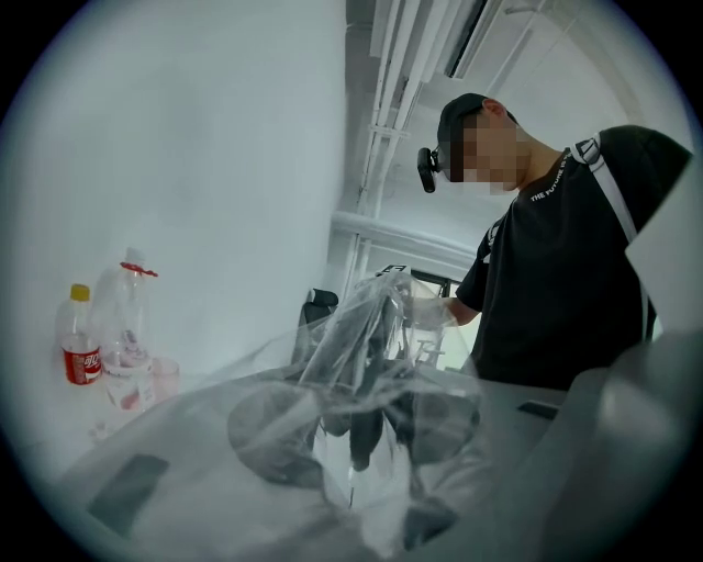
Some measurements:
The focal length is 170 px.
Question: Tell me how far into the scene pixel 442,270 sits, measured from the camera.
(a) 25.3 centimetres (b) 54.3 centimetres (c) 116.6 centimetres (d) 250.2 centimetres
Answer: (d) 250.2 centimetres

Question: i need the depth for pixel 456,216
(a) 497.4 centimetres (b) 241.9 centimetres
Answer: (b) 241.9 centimetres

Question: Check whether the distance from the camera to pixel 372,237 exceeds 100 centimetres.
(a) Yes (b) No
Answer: (a) Yes

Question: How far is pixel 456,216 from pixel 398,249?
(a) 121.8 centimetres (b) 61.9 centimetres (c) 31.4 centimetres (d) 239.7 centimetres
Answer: (a) 121.8 centimetres

